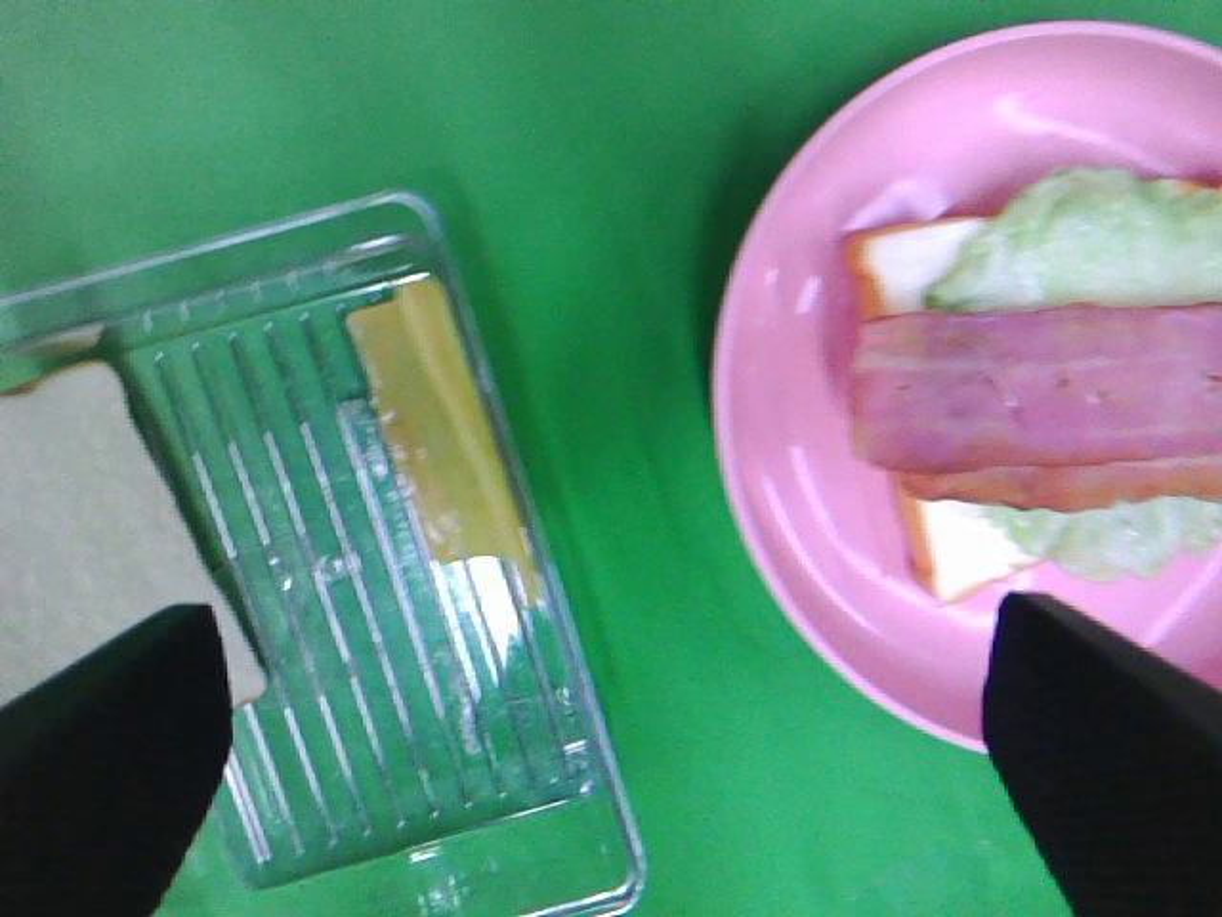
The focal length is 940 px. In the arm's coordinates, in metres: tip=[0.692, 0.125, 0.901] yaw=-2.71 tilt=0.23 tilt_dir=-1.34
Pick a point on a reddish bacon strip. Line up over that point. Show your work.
Reddish bacon strip: at (1072, 383)
Going straight down, the gripper lands at: (571, 442)
Offset right in the picture ~ 0.137 m
Offset up in the picture ~ 0.024 m
Picture right, in the arm's axes = (cos(yaw), sin(yaw)) = (cos(-2.71), sin(-2.71)) = (-0.908, -0.418)
Picture up, in the arm's axes = (-sin(yaw), cos(yaw)) = (0.418, -0.908)
Move = offset right * picture right + offset up * picture up = 0.137 * (-0.908, -0.418) + 0.024 * (0.418, -0.908) = (-0.114, -0.079) m
New position = tip + move = (0.692, 0.125) + (-0.114, -0.079) = (0.578, 0.046) m
Length of the move = sqrt((-0.114)**2 + (-0.079)**2) = 0.139 m
Lined up to begin with (within 0.02 m)? 0.139 >= 0.02, so no
